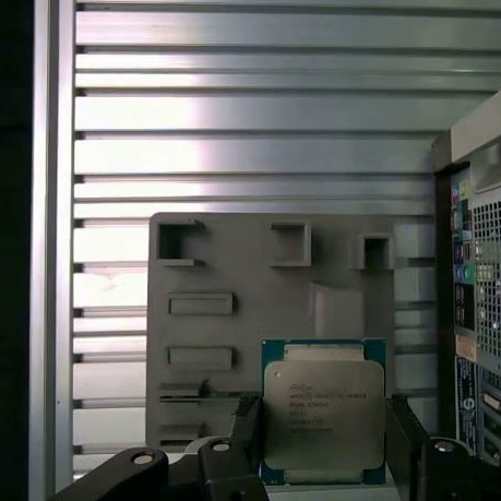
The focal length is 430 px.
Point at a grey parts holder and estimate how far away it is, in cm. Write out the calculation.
Position in the image: (239, 279)
Opposite edges: (148, 331), (393, 334)
Apparent size = √((393 − 148)² + (334 − 331)²) = 245 px
Real size ≈ 21.8 cm
Distance = focal length × real size ÷ apparent size = 430 × 21.8 ÷ 245 = 38.3 cm
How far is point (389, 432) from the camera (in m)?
0.145
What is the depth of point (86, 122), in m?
0.389
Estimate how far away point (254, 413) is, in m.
0.140
